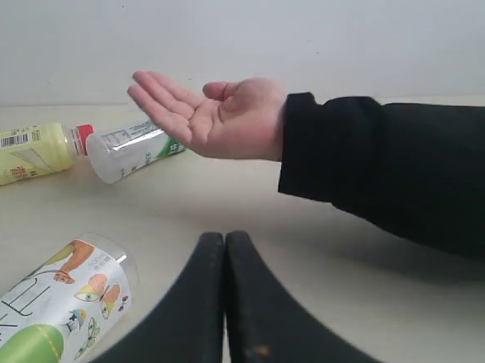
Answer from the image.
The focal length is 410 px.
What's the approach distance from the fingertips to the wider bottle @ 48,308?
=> 12.0 centimeters.
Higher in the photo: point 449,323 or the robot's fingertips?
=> The robot's fingertips.
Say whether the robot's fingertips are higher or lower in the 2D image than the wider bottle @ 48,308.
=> Higher.
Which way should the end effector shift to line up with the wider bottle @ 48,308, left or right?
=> Left.
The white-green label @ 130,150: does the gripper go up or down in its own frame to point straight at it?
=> Down.
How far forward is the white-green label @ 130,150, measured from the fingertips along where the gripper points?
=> 35.6 centimeters.
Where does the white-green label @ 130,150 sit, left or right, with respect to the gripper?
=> Left.
